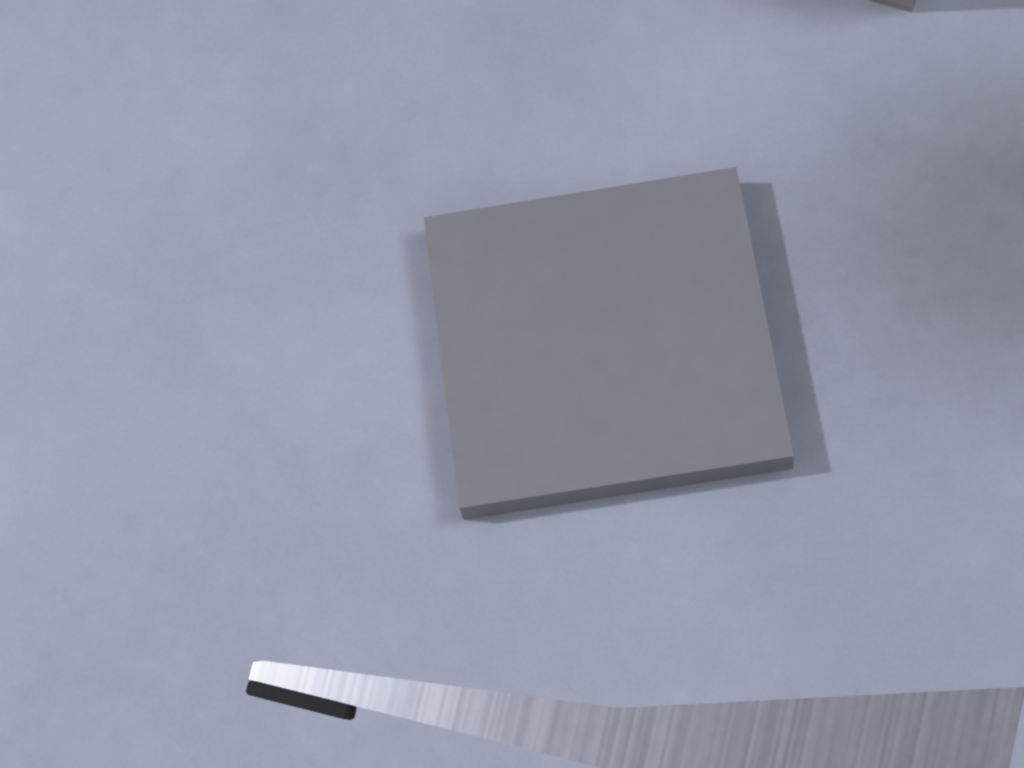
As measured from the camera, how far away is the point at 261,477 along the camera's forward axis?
480mm

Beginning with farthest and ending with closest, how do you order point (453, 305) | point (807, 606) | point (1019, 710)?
point (453, 305) → point (807, 606) → point (1019, 710)

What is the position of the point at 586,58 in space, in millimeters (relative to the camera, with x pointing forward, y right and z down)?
(518, 18, -80)

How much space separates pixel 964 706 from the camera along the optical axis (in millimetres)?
289

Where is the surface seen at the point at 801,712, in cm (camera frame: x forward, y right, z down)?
(29.4, 4.1, 4.6)

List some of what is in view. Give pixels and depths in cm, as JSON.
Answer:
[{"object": "tile", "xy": [604, 344], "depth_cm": 47.7}]

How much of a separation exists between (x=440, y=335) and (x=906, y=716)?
0.212 m

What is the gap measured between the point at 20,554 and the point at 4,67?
133mm

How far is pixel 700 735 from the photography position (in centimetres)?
29.7

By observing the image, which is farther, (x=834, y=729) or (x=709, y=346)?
(x=709, y=346)

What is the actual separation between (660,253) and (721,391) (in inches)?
1.48

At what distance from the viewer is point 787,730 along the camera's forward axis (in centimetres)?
29.4

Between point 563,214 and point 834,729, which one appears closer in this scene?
point 834,729

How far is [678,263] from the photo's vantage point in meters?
0.484

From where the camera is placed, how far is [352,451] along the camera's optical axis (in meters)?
0.480

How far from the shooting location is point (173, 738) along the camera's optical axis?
0.457 metres

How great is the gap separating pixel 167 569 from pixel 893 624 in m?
0.161

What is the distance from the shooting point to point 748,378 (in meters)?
0.470
